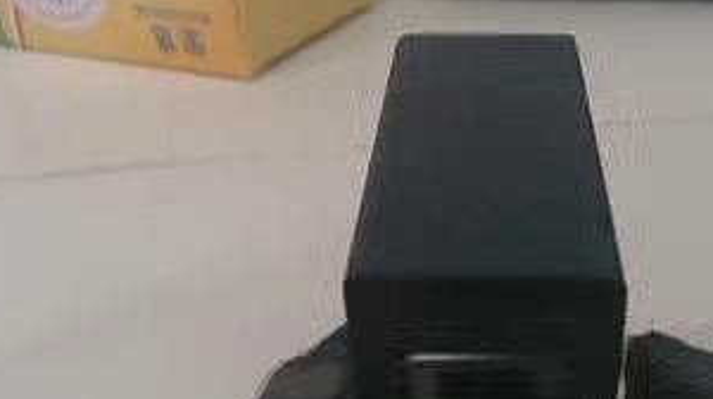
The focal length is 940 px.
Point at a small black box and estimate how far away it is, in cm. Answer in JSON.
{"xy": [483, 286], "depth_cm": 7.4}
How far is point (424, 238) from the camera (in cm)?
7.9
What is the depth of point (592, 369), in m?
0.076
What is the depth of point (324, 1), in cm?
26.4
